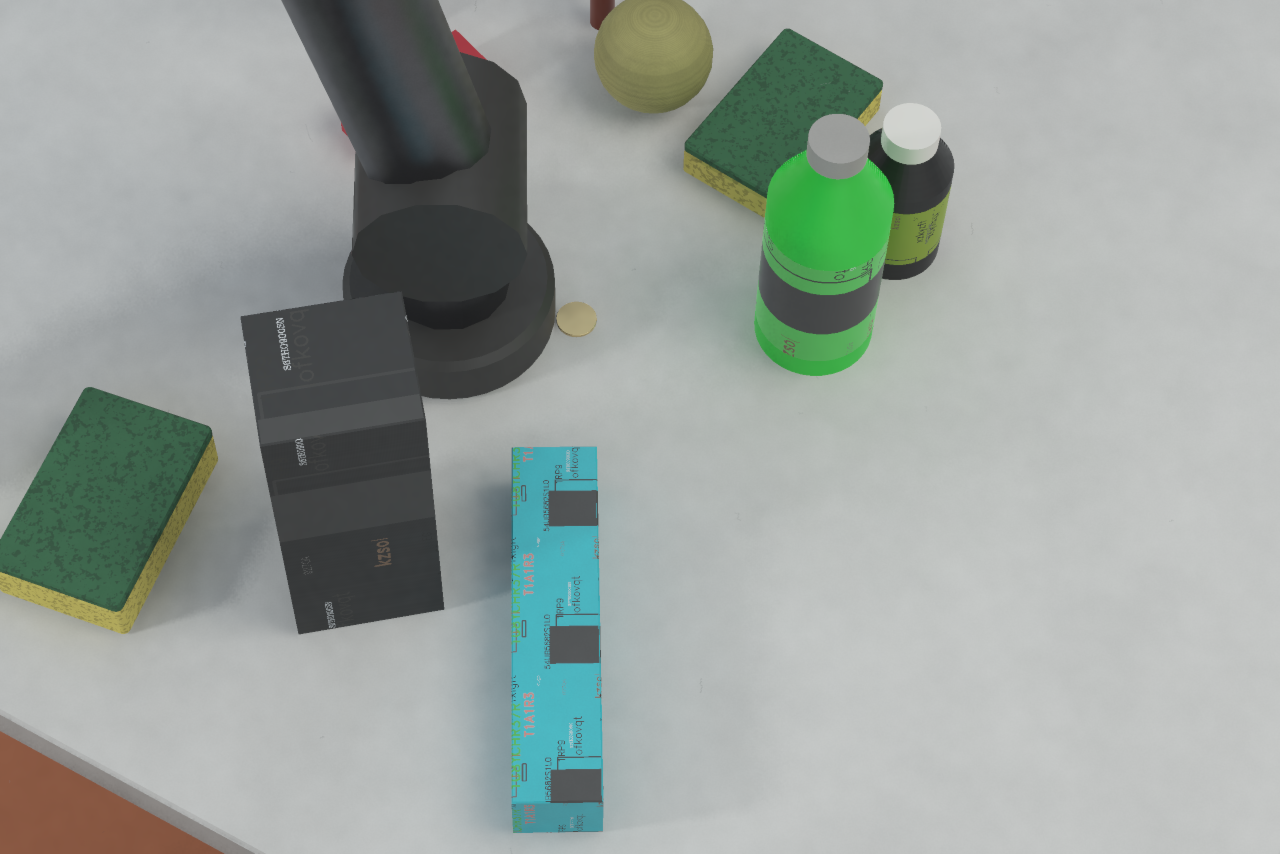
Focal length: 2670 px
Work out how far the bottle at (913, 186) is from the box at (556, 642). Answer in m. 0.31 m
i need the depth for the surface at (859, 413)
Answer in m. 1.42 m
Quick one: depth of the box at (556, 642), in m? 1.30 m
Find the distance between the sponge at (106, 509) and the camera. Answer in m. 1.34 m
I want to know how far the bottle at (913, 186) is from the camera. Answer in m. 1.39 m
